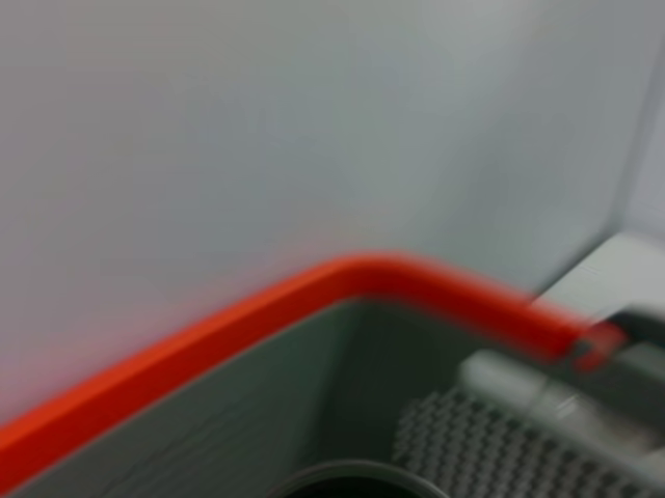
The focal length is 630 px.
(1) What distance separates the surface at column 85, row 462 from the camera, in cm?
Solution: 25.8
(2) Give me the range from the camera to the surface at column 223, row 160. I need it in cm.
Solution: 27.3
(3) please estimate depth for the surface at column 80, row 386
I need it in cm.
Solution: 25.6
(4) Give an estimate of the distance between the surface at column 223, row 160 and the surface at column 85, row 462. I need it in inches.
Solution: 5.4
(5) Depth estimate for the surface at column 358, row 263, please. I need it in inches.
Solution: 13.8
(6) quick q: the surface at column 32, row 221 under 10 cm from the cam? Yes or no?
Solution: no
